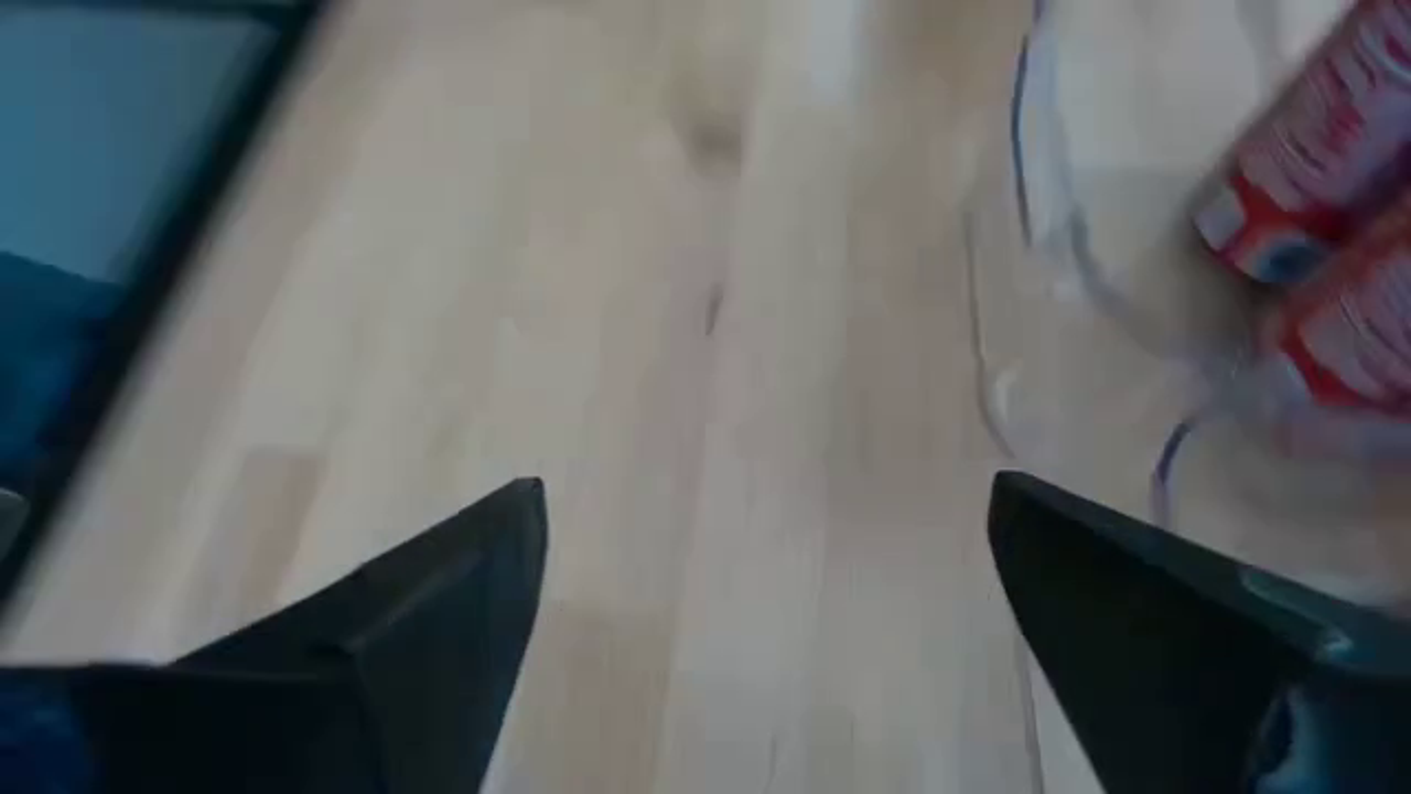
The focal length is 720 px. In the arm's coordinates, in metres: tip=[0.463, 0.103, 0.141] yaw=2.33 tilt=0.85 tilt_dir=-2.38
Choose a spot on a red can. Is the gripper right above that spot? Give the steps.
Red can: at (1315, 175)
Spot straight below the gripper: (745, 664)
Error right in the image ≈ 0.193 m
Error up in the image ≈ 0.145 m
Image right, in the arm's axes = (cos(yaw), sin(yaw)) = (cos(2.33), sin(2.33)) = (-0.688, 0.725)
Image up, in the arm's axes = (-sin(yaw), cos(yaw)) = (-0.725, -0.688)
Move = error right × image right + error up × image up = 0.193 × (-0.688, 0.725) + 0.145 × (-0.725, -0.688) = (-0.238, 0.040) m
New position = tip + move = (0.463, 0.103) + (-0.238, 0.040) = (0.225, 0.143) m
Length of the move = √((-0.238)² + 0.040²) = 0.241 m
Lined up (within 0.02 m)? 0.241 ≥ 0.02, so no
